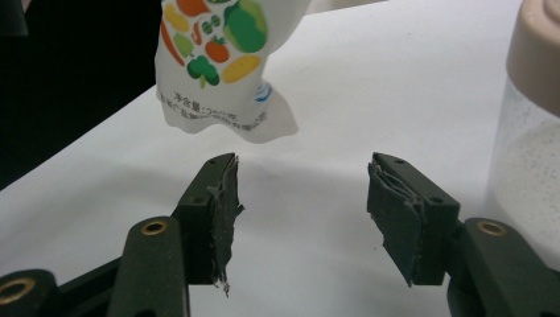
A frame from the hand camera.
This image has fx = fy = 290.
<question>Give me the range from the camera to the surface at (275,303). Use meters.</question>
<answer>About 0.133 meters</answer>
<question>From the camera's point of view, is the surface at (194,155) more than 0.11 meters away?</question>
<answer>Yes</answer>
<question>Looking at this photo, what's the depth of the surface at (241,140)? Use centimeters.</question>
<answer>About 24.8 centimeters</answer>
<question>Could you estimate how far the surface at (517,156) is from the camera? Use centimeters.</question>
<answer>About 9.2 centimeters</answer>
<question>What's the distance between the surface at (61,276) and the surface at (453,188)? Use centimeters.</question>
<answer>About 25.0 centimeters</answer>
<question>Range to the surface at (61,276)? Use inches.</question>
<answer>About 7.6 inches</answer>
